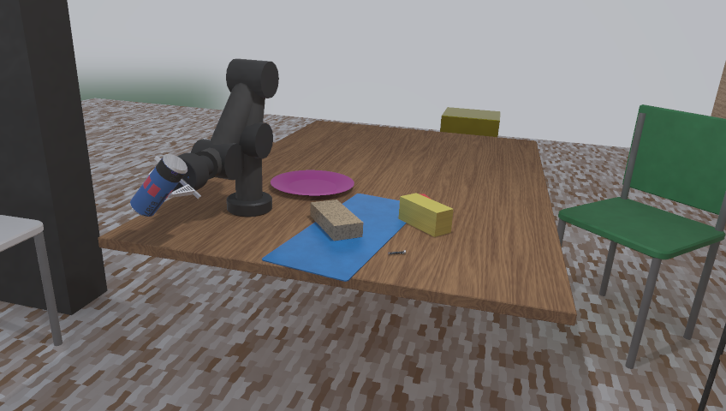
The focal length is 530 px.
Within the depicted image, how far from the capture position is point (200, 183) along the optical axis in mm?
1151

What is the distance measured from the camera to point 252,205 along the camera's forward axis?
1348mm

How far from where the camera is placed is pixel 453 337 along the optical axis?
2020mm

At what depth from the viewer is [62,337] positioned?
191.5 centimetres

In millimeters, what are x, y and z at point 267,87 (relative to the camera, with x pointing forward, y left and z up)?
(1304, 235, 289)

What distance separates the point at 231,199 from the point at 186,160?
0.892 ft

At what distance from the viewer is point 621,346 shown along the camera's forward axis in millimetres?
2014

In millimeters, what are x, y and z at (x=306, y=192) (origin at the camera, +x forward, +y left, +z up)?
(1550, 166, 39)

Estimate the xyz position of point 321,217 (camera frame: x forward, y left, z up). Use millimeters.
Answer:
(1296, 101, -30)

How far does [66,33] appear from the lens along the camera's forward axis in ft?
6.083

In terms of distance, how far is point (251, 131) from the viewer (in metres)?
1.296

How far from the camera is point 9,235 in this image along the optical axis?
1626mm

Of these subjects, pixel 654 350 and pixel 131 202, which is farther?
pixel 654 350

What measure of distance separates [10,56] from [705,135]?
2.410 metres

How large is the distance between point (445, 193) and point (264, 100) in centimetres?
61.5

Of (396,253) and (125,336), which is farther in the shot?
(125,336)

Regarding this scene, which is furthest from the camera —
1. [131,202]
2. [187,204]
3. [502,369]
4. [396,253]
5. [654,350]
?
[654,350]

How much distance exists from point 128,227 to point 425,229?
0.712 m

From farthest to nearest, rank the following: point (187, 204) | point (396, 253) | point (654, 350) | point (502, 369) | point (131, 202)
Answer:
point (654, 350), point (502, 369), point (187, 204), point (396, 253), point (131, 202)

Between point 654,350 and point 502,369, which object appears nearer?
point 502,369

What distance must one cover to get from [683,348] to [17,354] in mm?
2407

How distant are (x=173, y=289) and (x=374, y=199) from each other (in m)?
1.188

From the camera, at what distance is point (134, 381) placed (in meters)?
1.712
